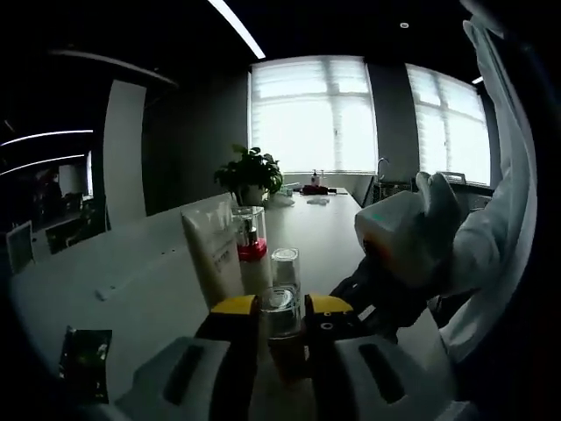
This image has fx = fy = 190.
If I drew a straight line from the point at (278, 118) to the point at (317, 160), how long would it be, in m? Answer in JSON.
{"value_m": 0.81}
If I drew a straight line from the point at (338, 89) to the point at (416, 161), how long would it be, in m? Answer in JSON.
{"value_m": 1.47}
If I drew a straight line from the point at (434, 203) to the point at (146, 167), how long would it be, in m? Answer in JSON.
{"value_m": 3.35}
